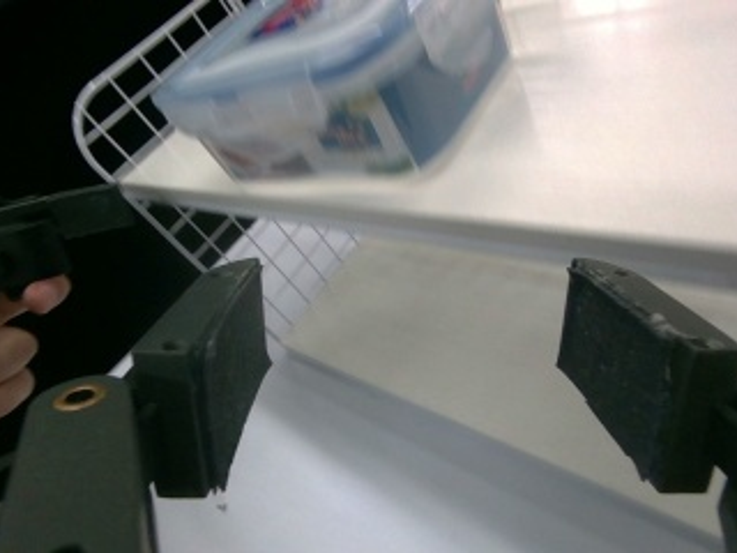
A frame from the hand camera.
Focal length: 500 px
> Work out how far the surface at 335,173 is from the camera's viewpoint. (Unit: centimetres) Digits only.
18.8
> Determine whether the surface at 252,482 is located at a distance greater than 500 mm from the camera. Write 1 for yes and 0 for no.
0
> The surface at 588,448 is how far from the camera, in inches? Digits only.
10.3
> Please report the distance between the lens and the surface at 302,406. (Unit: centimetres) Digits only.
39.8
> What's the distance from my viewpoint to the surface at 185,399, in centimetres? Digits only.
6.9
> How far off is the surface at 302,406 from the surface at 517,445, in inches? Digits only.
7.1
